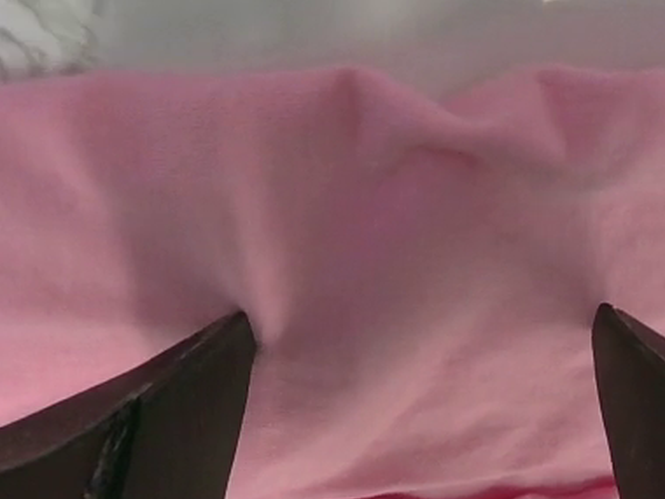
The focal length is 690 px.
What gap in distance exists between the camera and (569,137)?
12.4 centimetres

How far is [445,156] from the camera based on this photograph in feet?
0.420

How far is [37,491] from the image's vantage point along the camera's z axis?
73 mm

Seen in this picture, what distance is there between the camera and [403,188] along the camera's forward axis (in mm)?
132

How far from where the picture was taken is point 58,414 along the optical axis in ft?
0.314

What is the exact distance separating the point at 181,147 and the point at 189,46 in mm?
18

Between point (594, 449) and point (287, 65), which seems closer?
point (287, 65)

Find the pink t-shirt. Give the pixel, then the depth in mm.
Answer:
(417, 168), 130 mm

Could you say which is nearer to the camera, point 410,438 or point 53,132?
point 53,132

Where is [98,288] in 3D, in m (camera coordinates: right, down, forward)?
(-0.046, 0.008, 0.143)

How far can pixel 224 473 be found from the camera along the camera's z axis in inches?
5.19

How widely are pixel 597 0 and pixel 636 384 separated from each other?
6.8 cm

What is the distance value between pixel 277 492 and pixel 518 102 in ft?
0.363

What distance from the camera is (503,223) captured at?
135 millimetres

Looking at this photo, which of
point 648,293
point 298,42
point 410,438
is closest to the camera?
point 298,42

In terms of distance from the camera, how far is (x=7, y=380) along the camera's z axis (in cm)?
15.6

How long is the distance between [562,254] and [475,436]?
2.19 inches

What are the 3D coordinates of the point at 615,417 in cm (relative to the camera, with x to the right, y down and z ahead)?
(5.4, 3.2, 12.5)
